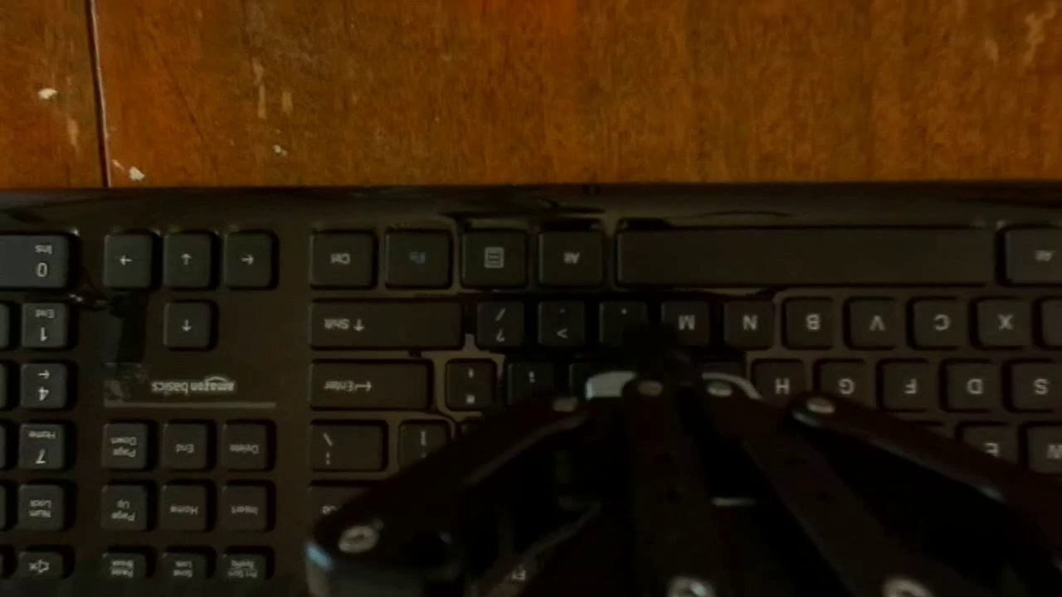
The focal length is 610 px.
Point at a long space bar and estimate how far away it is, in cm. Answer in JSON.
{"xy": [805, 256], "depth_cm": 18.4}
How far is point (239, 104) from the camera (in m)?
0.204
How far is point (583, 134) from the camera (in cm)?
20.1
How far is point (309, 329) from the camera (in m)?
0.189
